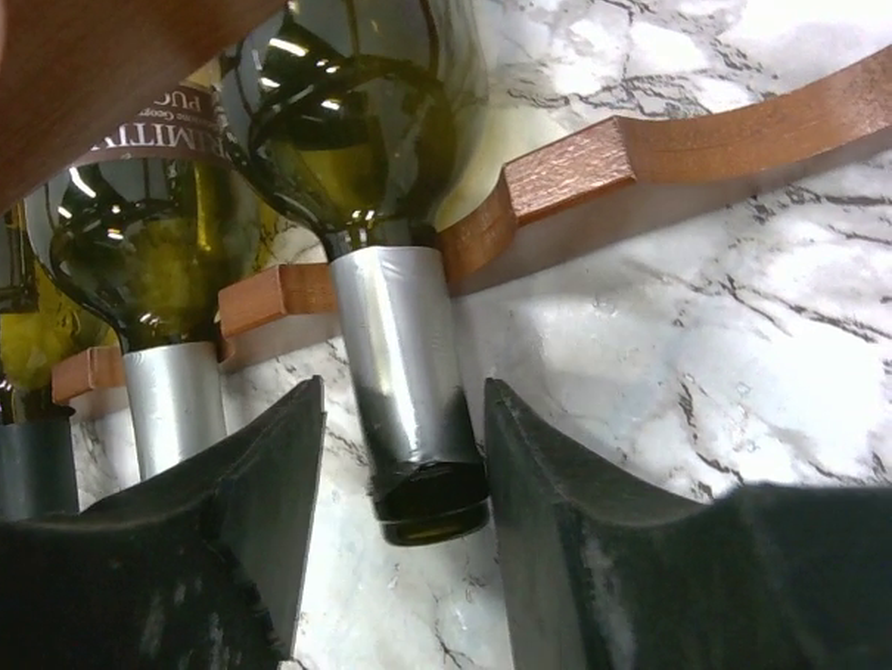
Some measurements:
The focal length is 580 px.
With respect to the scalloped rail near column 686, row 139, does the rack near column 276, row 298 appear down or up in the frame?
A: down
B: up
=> A: down
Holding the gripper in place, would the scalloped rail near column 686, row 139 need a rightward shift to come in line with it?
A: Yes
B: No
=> B: No
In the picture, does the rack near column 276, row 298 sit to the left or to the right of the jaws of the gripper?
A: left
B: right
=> A: left
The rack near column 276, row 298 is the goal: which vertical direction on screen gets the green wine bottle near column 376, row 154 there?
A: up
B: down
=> B: down
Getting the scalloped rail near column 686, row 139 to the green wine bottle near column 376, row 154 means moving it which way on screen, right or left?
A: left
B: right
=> A: left
